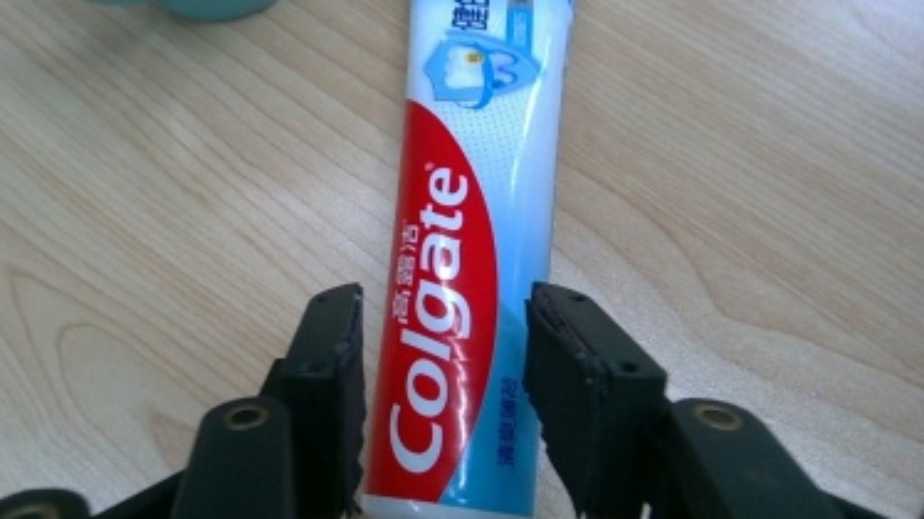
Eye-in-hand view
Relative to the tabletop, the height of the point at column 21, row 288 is 0 millimeters.
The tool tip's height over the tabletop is 39 millimeters.
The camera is 148 millimeters above the tabletop.
